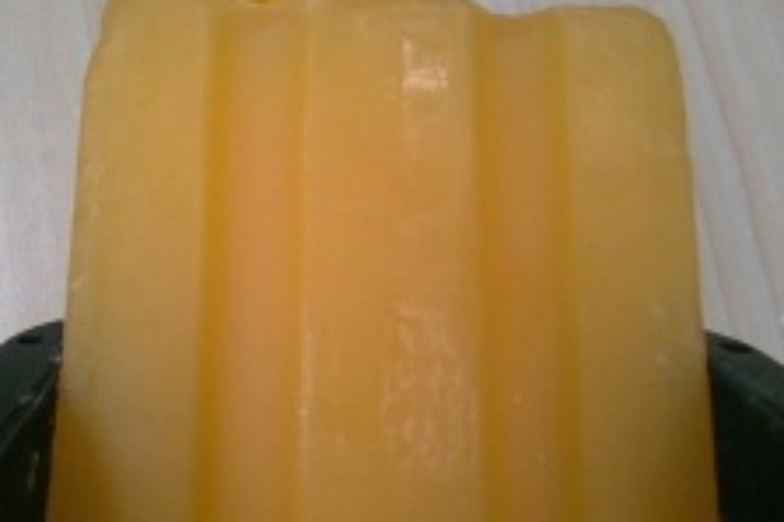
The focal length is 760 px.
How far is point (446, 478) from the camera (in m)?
0.074
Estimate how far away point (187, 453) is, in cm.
7.5
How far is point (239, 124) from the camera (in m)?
0.082
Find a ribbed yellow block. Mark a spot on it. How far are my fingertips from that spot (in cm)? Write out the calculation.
Where the fingertips would meet: pixel (352, 348), depth ≈ 11.2 cm
Ribbed yellow block: pixel (383, 513), depth ≈ 7.3 cm
Forward = object depth − fingertip depth = 7.3 − 11.2 = -3.9 cm
Right of the fingertips ≈ 0.0 cm
Down from the fingertips ≈ 1.4 cm
Straight-line distance = √(forward² + right² + down²) = √((-3.9)² + 0.0² + 1.4²) = 4.1 cm
